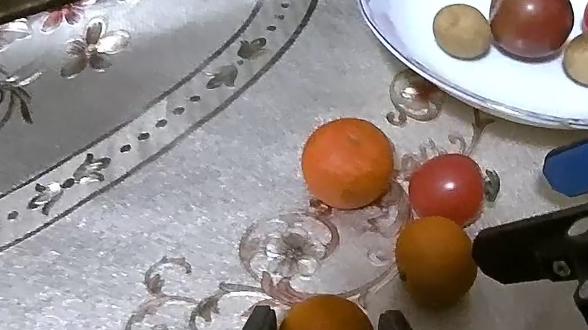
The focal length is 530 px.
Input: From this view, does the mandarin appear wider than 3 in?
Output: no
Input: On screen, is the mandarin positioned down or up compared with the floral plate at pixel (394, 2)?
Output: down
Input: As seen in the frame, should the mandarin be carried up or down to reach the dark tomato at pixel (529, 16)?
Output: up
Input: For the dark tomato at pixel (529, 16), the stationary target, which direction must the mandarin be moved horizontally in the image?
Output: right
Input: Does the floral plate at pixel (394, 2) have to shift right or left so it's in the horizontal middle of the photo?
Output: left
